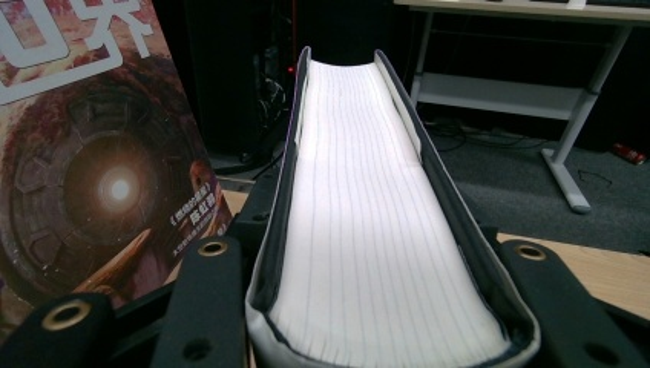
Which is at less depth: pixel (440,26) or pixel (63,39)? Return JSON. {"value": "pixel (63,39)"}
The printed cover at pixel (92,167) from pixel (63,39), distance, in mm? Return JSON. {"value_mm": 51}
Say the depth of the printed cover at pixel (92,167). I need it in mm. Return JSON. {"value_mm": 142}
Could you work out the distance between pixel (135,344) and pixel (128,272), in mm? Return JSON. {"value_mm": 119}
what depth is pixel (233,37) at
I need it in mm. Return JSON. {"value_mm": 1219}
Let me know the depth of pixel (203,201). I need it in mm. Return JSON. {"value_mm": 210}
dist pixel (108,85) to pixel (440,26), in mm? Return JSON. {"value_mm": 1680}
